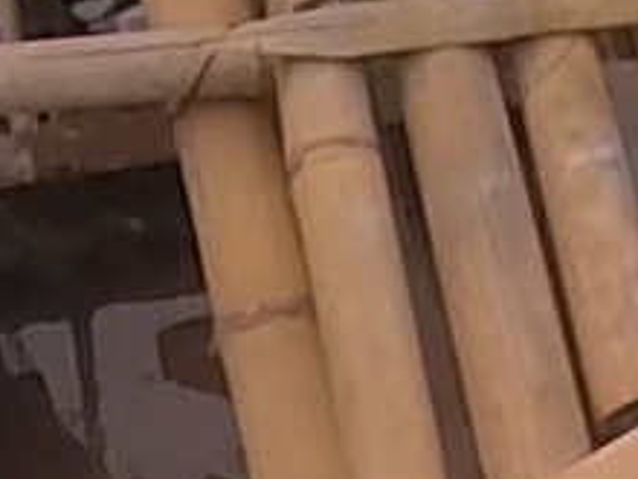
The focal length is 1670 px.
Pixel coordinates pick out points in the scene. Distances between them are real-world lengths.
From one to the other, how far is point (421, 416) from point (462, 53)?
0.287 metres

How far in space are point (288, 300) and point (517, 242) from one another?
212 millimetres

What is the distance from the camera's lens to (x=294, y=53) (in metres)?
1.251

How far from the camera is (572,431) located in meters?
1.107

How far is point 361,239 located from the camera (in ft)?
3.883

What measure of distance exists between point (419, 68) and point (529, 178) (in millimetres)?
116

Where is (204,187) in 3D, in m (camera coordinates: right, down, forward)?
(-0.093, -0.042, 1.366)

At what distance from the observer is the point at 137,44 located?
1.350 metres

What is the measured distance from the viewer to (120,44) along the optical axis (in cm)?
134.7

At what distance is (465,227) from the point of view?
3.899 feet

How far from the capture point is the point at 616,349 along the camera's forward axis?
1.152 meters

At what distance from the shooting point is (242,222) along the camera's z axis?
52.86 inches

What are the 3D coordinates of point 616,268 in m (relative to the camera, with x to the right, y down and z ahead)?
(0.210, 0.020, 1.175)

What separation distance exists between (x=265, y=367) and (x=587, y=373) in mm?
264

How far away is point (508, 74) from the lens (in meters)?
1.264

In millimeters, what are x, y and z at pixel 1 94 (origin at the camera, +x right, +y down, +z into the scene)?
(-255, -117, 1357)
